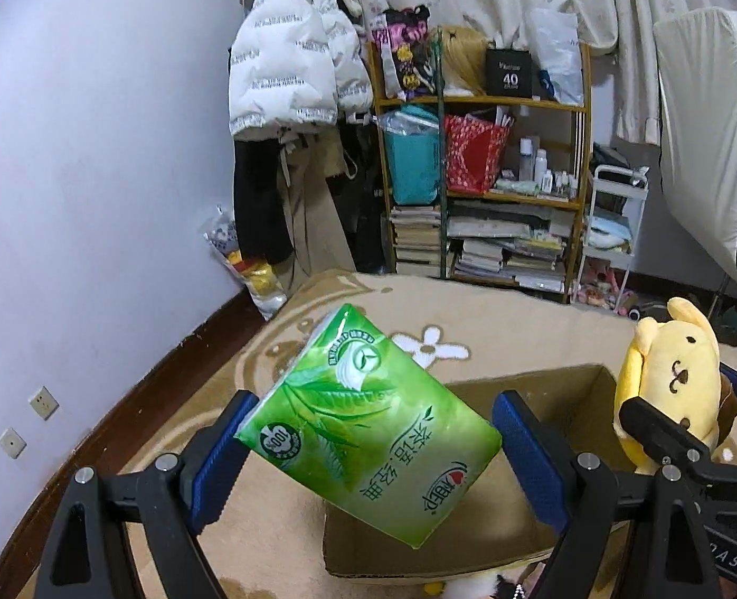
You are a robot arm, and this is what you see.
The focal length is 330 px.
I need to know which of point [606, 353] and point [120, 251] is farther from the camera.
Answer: point [120, 251]
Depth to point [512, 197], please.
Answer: 94.6 cm
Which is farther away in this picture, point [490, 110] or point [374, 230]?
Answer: point [374, 230]
